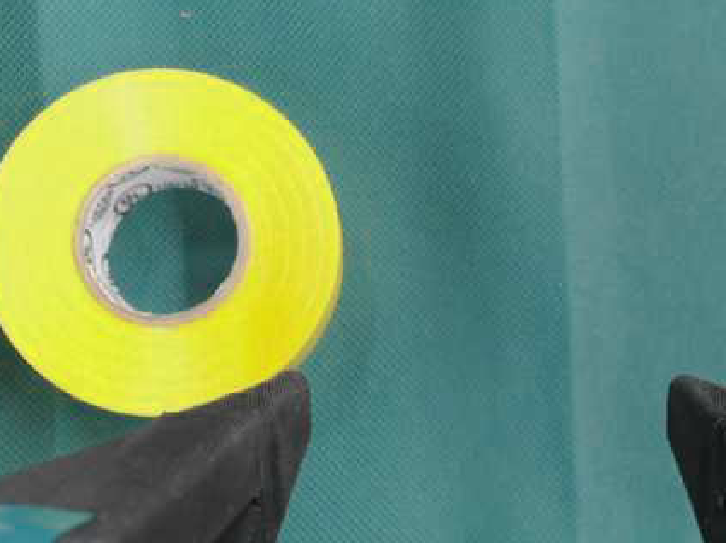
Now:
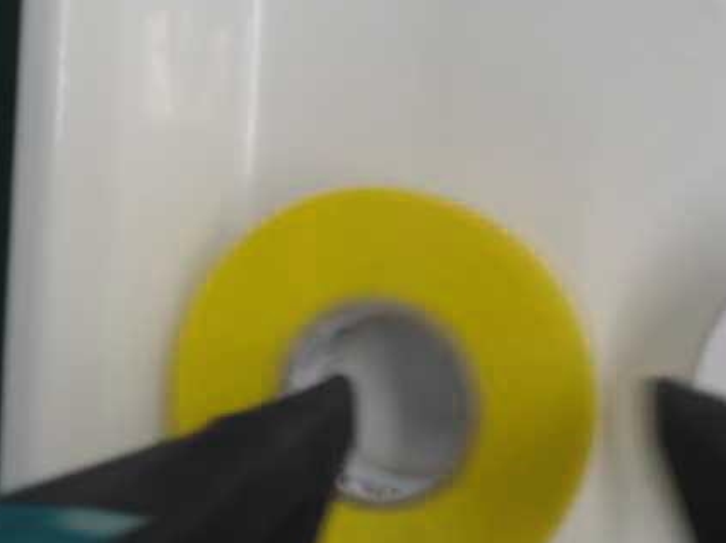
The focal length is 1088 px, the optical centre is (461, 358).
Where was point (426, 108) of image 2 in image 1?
out of view
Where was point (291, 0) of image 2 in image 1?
out of view
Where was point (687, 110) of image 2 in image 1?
out of view
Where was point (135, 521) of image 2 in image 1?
on the gripper
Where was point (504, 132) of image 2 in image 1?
out of view
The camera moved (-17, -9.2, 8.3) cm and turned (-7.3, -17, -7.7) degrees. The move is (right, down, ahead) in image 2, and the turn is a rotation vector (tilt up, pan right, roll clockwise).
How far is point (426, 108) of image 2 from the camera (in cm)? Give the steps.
Match in image 1: out of view, so can't triangulate
Estimated depth ≈ 19.6 cm
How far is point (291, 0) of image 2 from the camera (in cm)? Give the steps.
Match in image 1: out of view, so can't triangulate
Estimated depth ≈ 19.9 cm
